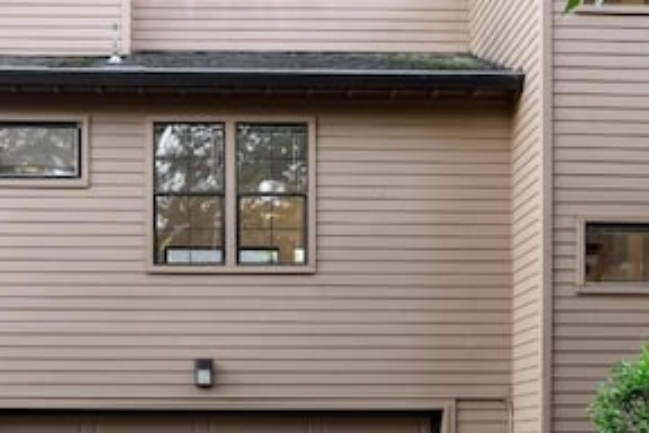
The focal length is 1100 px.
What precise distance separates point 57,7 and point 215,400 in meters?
3.94

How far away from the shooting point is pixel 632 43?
8.83 meters

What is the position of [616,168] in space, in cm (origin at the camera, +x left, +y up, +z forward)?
(-223, 38, 881)

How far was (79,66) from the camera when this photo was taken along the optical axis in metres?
9.06

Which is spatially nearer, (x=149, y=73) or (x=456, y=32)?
(x=149, y=73)

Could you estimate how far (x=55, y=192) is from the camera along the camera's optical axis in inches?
358

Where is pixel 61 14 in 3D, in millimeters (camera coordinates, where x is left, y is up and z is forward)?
(2445, 1884, 10102)

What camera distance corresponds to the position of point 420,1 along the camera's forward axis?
417 inches

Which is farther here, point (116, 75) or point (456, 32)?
point (456, 32)

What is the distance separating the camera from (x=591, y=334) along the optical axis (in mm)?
8762

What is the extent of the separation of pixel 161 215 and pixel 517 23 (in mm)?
3339

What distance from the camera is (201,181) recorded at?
30.7 feet

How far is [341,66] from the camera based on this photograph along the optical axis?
9343 mm

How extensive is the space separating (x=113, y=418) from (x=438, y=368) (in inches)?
109

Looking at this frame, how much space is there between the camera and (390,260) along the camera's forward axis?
30.9 ft

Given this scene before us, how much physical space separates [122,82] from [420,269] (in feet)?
9.65

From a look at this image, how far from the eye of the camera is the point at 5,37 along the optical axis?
396 inches

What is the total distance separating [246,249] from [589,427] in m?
3.05

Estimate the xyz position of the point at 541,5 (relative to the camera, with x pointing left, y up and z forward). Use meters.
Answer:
(-1.64, 1.61, 8.63)

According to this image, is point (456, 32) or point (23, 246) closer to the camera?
point (23, 246)

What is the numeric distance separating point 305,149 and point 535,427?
2.92m
